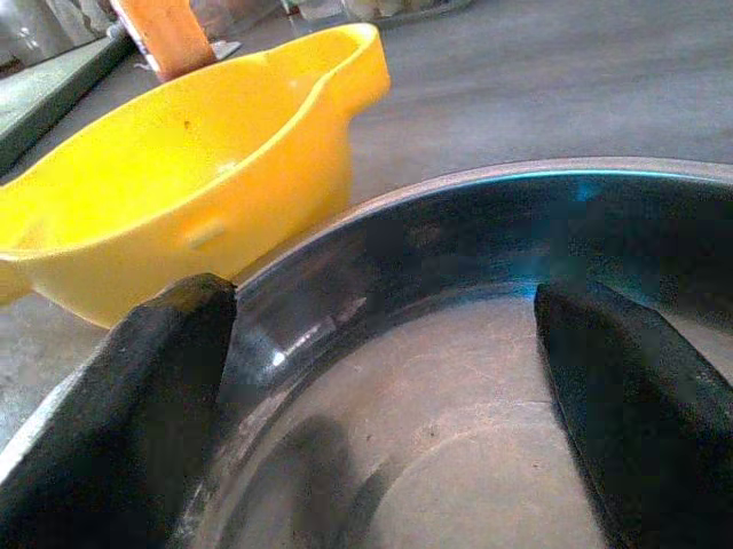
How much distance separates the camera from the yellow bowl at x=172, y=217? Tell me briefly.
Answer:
The z-distance from the camera to the yellow bowl at x=172, y=217 is 10.0 centimeters.
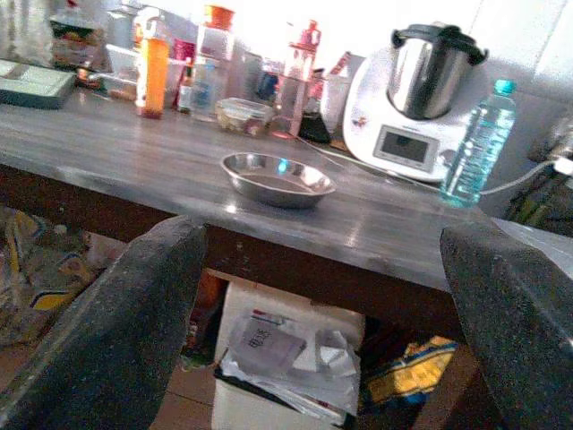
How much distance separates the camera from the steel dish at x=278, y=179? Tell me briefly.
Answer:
The z-distance from the camera to the steel dish at x=278, y=179 is 51.6 centimeters.
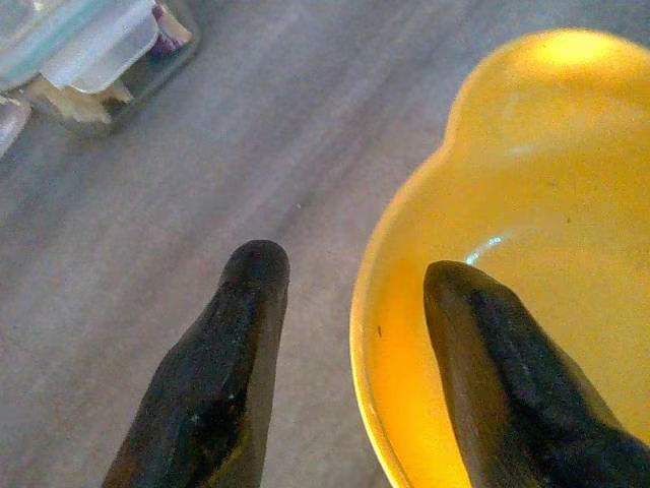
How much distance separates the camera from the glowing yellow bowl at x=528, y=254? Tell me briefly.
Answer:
The z-distance from the camera to the glowing yellow bowl at x=528, y=254 is 13.5 centimeters.
